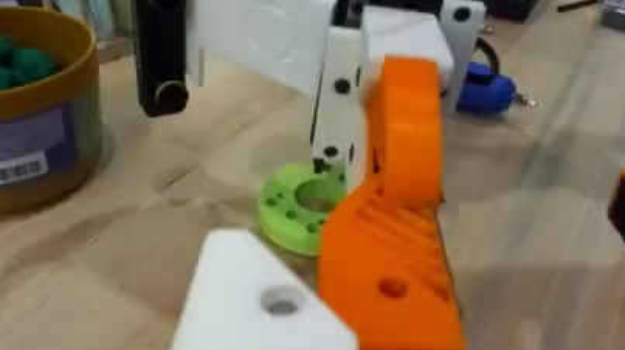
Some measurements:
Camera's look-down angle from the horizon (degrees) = 38
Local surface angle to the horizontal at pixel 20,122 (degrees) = 85
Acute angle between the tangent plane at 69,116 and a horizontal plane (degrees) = 84
